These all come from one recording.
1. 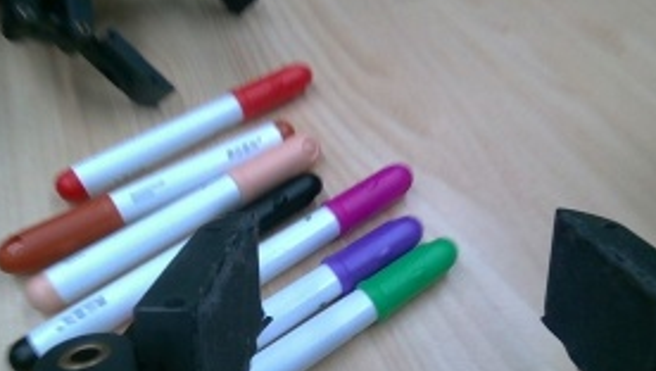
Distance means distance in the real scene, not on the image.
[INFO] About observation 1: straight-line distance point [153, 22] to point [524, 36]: 9.2 in.
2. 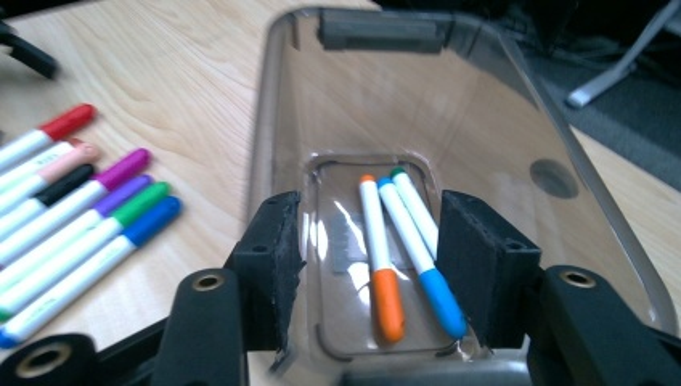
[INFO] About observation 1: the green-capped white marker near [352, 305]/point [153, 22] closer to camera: The green-capped white marker near [352, 305].
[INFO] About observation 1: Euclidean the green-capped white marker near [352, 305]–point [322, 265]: 0.9 in.
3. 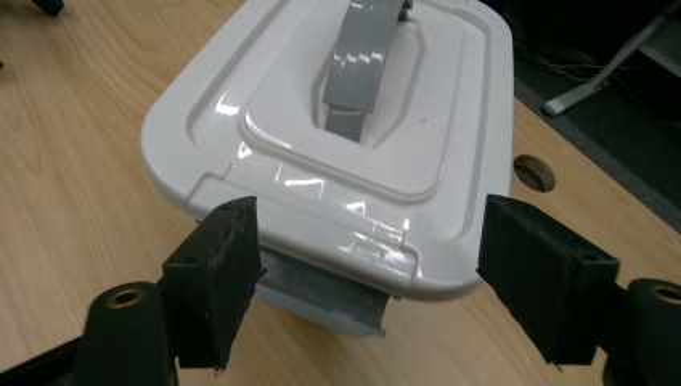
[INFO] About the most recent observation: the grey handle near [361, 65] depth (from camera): 6.5 in.
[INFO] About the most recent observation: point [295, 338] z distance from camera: 9.4 in.
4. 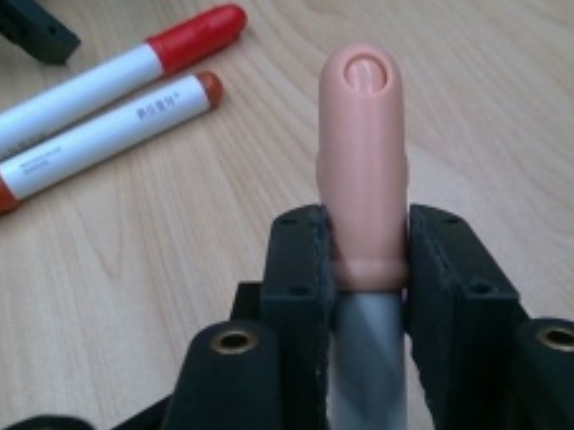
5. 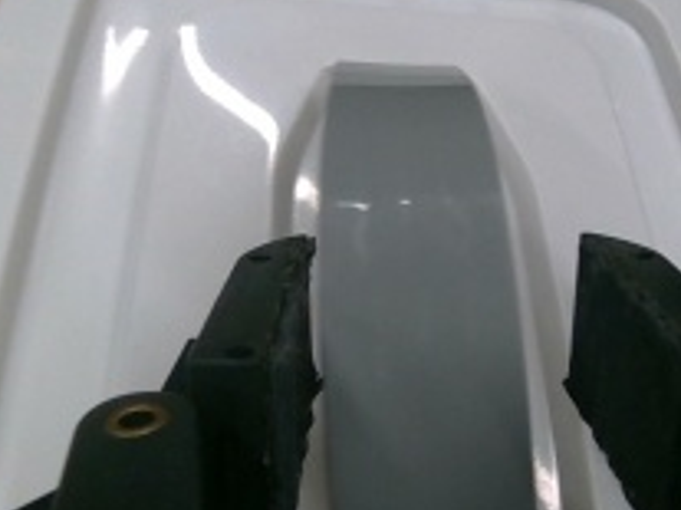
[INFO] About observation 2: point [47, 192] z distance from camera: 10.5 in.
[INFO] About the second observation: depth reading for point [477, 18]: 9.8 in.
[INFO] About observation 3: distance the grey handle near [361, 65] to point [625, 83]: 85.9 in.
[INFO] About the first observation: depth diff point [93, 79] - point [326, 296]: 3.6 in.
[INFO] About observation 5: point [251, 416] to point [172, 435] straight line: 0.4 in.
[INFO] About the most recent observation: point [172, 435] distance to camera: 2.5 in.
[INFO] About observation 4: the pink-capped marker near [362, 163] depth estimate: 4.1 in.
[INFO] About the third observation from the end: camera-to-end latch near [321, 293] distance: 6.4 in.
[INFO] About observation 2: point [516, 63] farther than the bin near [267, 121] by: 1.9 in.
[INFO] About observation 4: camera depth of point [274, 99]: 9.2 in.
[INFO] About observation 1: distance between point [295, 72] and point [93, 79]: 4.3 in.
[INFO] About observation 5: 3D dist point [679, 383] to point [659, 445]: 0.3 in.
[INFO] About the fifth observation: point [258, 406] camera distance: 2.8 in.
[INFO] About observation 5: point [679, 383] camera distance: 2.8 in.
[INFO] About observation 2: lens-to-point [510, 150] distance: 9.4 in.
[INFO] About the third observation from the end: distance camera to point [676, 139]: 64.6 in.
